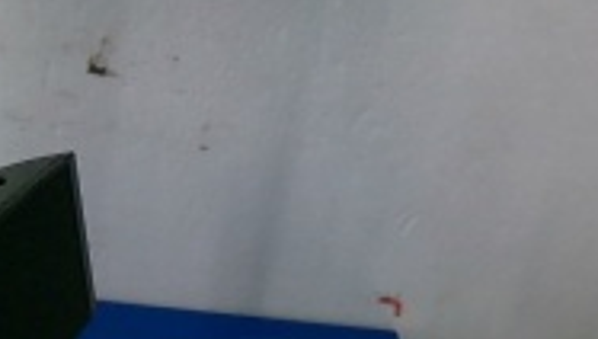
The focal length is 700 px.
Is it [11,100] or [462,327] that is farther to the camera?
[462,327]

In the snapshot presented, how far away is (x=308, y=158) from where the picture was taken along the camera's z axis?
9.63 inches

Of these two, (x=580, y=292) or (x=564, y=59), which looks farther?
(x=580, y=292)

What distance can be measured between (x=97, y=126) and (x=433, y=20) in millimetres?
118

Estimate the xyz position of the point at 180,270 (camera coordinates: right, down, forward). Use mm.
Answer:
(-43, 37, 259)

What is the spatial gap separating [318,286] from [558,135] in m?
0.104

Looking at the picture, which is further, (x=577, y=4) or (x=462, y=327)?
(x=462, y=327)

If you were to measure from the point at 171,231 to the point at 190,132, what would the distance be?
0.038 metres

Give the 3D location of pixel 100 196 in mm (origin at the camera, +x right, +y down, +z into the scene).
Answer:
(-68, 9, 248)

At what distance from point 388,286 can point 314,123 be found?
70 mm

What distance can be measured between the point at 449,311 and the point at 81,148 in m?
0.148

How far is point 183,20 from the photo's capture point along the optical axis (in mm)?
228

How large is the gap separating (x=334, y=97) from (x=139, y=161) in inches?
2.78

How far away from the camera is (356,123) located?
0.241 meters

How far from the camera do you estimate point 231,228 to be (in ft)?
0.831

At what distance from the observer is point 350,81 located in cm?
23.6

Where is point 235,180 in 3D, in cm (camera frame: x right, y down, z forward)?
(-2.2, 0.4, 24.7)

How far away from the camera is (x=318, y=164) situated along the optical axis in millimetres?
246

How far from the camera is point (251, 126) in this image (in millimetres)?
240

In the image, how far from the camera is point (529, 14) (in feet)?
0.749

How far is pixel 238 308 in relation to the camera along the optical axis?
0.868 ft
